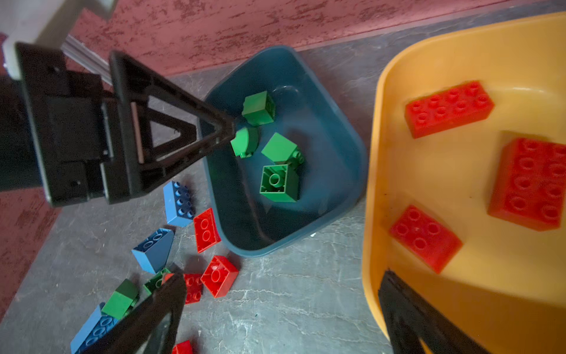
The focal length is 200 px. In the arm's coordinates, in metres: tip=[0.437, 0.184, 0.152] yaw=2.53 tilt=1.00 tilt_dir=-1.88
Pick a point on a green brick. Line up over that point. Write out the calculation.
Green brick: pixel (258, 112)
Going straight down, the gripper lands at: (333, 281)
Error right in the picture ~ -0.075 m
Error up in the picture ~ 0.208 m
Picture right, in the arm's axes = (cos(yaw), sin(yaw)) = (cos(2.53), sin(2.53)) = (-0.819, 0.574)
Picture up, in the arm's axes = (-sin(yaw), cos(yaw)) = (-0.574, -0.819)
Move = error right * picture right + error up * picture up = -0.075 * (-0.819, 0.574) + 0.208 * (-0.574, -0.819) = (-0.058, -0.213) m
Target = tip + move = (0.437, 0.184) + (-0.058, -0.213) = (0.379, -0.029) m
Length of the move = sqrt((-0.058)**2 + (-0.213)**2) = 0.221 m
Lined up already (within 0.02 m)? 0.221 >= 0.02, so no
